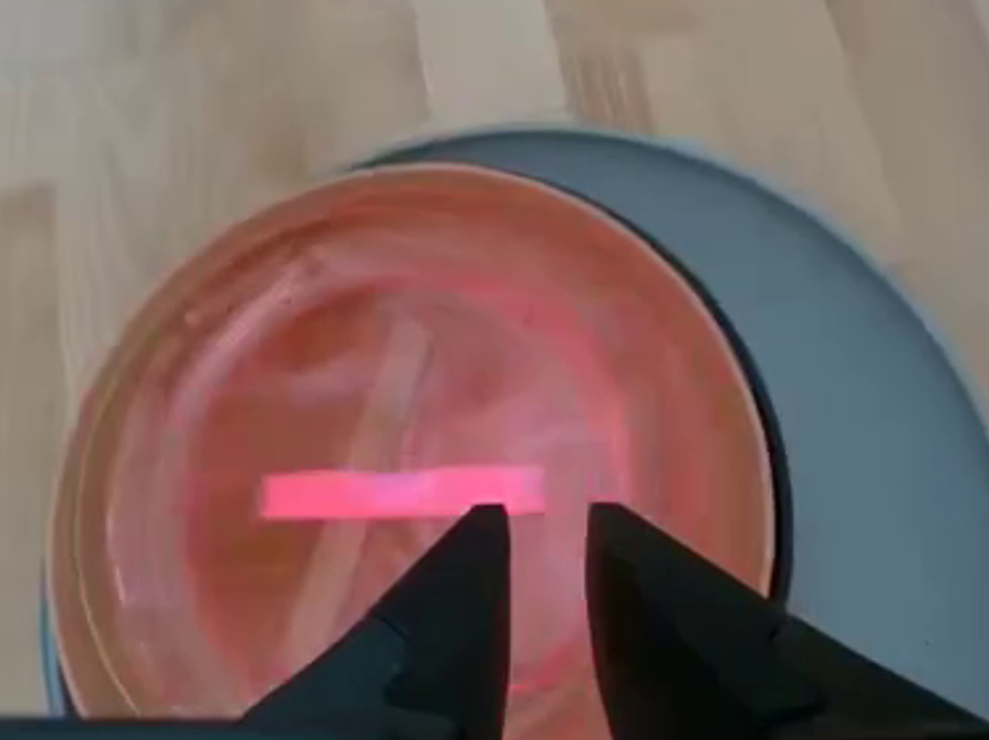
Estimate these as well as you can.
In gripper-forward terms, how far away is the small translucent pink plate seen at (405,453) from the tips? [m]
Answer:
about 0.109 m
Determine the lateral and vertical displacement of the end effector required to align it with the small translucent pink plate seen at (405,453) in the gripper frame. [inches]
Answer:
left 1.0 in, down 1.2 in
